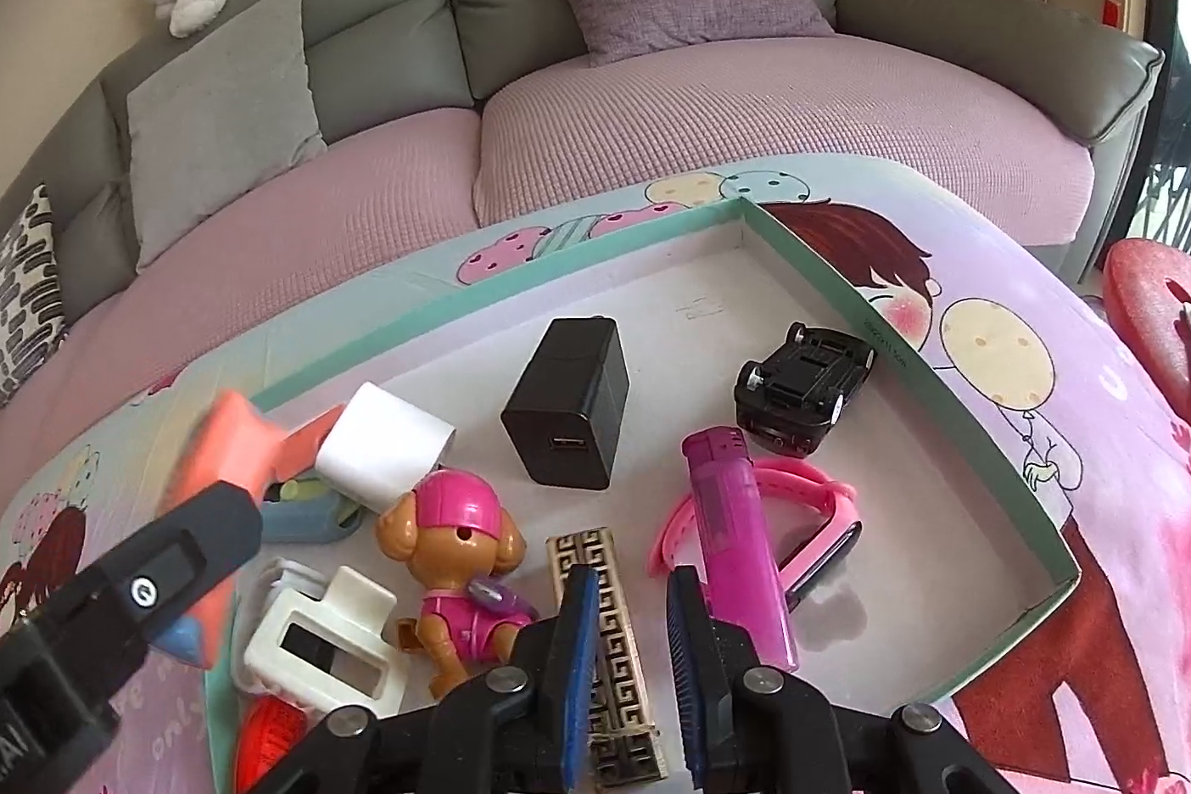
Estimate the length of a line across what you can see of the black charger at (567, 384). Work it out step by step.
Physical size ~ 6.3 cm
Opposite edges: (548, 484), (580, 318)
Apparent size = sqrt((580 - 548)**2 + (484 - 318)**2) = 169 px
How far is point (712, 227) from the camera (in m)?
0.25
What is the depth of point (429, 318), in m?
0.24
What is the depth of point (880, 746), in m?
0.07
